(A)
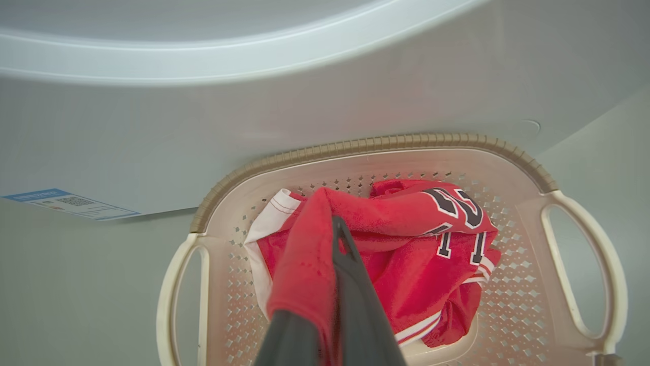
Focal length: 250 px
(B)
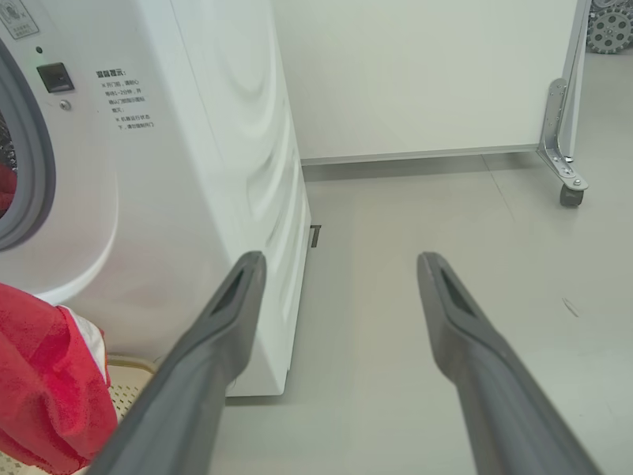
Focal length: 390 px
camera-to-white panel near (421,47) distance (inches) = 33.5
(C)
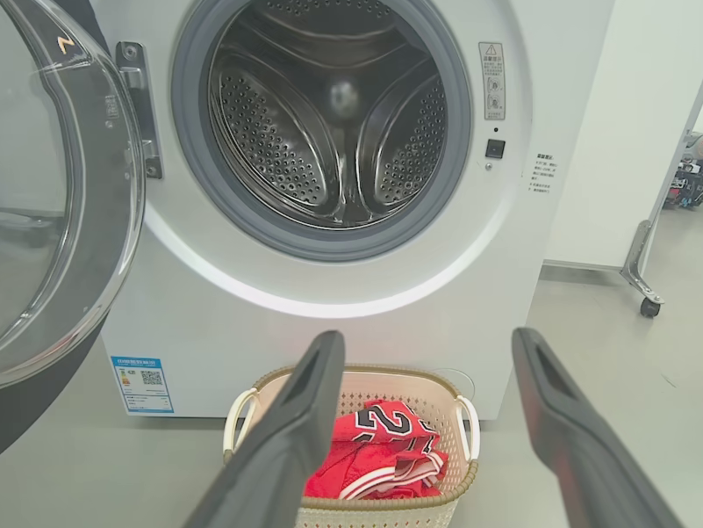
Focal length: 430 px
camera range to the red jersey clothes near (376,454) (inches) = 20.9
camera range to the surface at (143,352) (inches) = 25.0
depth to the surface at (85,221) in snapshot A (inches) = 10.6
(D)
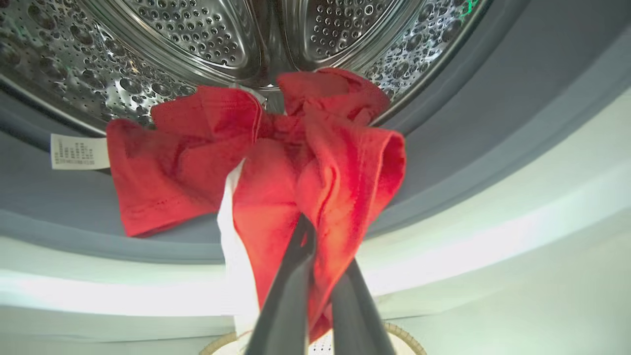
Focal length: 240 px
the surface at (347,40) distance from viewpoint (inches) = 15.7
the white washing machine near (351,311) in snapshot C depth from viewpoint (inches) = 24.2
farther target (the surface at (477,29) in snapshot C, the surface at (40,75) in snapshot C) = surface at (477,29) in snapshot C
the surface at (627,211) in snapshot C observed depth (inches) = 45.7
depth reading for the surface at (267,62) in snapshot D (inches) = 16.4
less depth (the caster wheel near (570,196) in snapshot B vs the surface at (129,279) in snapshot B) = surface at (129,279) in snapshot B
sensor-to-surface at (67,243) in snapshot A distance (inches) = 10.3
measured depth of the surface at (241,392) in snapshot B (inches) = 21.5
